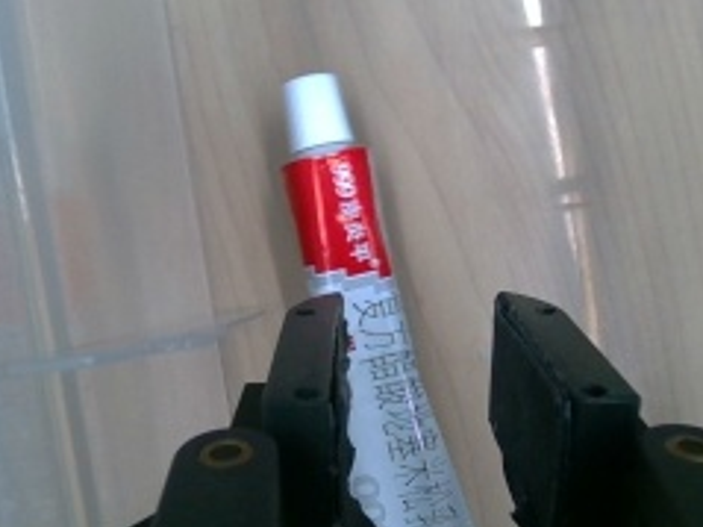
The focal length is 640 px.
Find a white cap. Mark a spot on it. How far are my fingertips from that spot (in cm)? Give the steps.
Where the fingertips would meet: at (416, 337), depth: about 11.2 cm
White cap: at (313, 95), depth: about 14.0 cm
Forward = object depth - fingertip depth = 14.0 - 11.2 = 2.8 cm
Right of the fingertips: about -2.0 cm
Down from the fingertips: about -5.1 cm
Straight-line distance = sqrt(forward^2 + right^2 + down^2) = sqrt(2.8^2 + (-2.0)^2 + (-5.1)^2) = 6.2 cm
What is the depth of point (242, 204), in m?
0.161
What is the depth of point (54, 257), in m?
0.159
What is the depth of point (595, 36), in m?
0.163
